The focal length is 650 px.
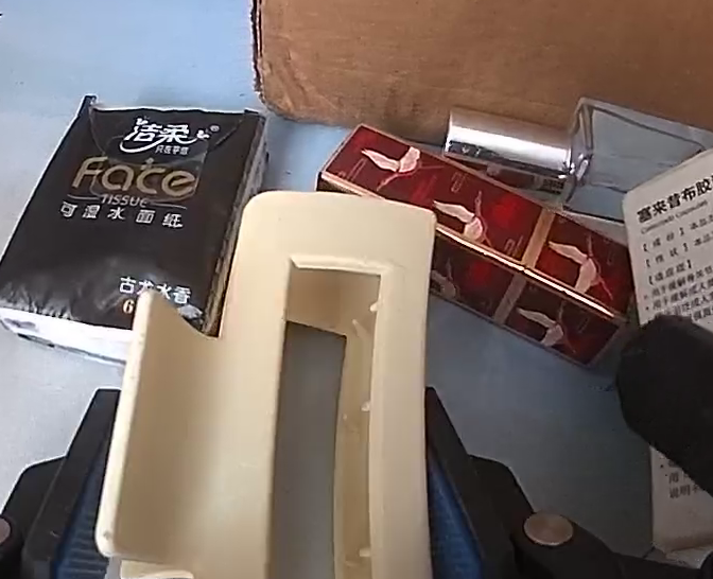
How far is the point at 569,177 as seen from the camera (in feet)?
0.481

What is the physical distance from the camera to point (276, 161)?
0.169 metres

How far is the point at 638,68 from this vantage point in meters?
0.138

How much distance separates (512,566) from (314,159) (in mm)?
120

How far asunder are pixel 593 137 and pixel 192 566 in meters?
0.126

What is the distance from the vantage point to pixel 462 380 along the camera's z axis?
0.141 metres

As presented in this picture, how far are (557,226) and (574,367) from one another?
3.3 cm

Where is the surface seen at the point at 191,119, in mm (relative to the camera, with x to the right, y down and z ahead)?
(-39, -40, 147)

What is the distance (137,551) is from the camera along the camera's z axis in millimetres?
80

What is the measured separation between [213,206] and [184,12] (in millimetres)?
108

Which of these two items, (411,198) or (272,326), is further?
(411,198)

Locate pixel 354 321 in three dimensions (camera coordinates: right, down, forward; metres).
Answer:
(0.000, 0.006, 0.123)

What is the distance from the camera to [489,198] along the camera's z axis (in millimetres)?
139

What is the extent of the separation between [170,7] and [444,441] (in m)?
0.177

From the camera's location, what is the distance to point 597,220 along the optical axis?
0.511ft

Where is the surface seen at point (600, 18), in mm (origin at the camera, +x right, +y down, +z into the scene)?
(56, -58, 129)

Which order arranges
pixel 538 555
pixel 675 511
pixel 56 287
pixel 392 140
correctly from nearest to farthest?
pixel 538 555 → pixel 675 511 → pixel 56 287 → pixel 392 140

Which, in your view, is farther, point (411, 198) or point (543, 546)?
point (411, 198)

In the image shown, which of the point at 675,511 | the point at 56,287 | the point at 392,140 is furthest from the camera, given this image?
the point at 392,140

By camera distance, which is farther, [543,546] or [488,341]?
[488,341]

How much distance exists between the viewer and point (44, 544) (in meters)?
0.072

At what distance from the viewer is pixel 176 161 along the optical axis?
0.460 feet

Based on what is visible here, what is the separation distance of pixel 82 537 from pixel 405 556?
4.6 centimetres
